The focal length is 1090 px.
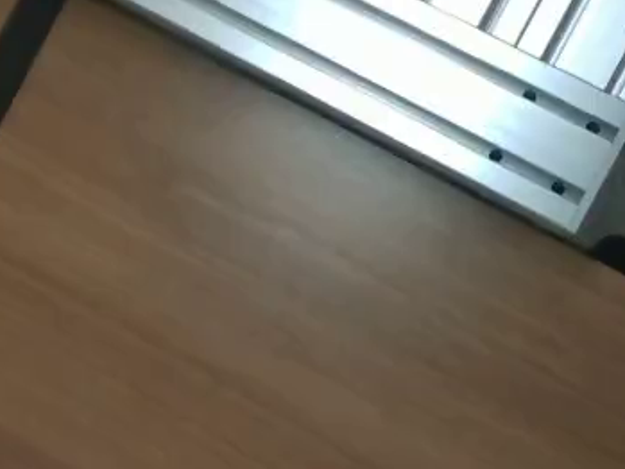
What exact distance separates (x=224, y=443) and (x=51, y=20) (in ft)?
0.753

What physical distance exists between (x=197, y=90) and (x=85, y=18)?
70mm

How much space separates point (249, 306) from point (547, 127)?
0.173 m

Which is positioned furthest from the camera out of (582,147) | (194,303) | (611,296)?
(194,303)

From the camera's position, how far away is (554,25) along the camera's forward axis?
0.472 m

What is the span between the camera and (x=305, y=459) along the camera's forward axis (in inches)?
20.82

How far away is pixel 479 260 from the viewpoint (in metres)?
0.517

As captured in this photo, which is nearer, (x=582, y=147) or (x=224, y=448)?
(x=582, y=147)

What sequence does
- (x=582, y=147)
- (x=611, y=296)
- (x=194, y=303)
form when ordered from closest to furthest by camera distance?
(x=582, y=147)
(x=611, y=296)
(x=194, y=303)

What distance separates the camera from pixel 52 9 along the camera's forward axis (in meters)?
0.561

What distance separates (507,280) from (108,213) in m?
0.200

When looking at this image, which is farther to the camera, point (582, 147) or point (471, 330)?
point (471, 330)

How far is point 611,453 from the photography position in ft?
1.650

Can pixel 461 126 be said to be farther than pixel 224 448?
No

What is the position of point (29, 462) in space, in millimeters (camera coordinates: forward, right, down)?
(554, -138, 112)

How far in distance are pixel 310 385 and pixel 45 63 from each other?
21.1cm

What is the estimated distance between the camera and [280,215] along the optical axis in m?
0.535

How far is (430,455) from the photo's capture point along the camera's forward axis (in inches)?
20.39

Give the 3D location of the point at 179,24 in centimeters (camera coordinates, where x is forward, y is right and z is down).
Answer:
(49.5, -6.0, -9.5)

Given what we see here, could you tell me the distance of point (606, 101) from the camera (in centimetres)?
44.8

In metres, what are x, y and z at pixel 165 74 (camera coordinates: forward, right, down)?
(0.549, -0.073, -0.080)

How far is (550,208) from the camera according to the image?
1.481 feet

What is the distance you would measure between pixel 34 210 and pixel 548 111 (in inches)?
10.36
